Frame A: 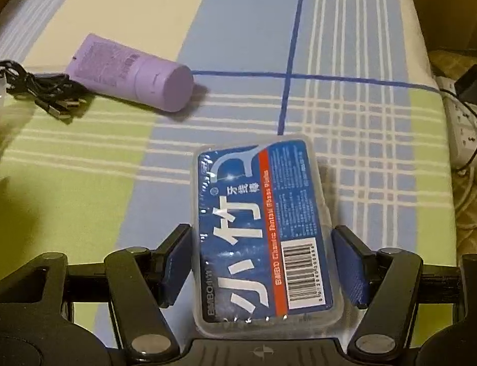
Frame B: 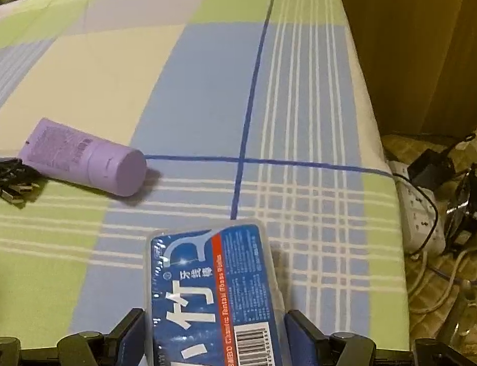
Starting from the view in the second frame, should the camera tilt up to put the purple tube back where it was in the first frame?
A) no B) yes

A

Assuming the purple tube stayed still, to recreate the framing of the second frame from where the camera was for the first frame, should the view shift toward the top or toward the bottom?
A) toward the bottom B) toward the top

B

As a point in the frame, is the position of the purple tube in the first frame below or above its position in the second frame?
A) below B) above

B

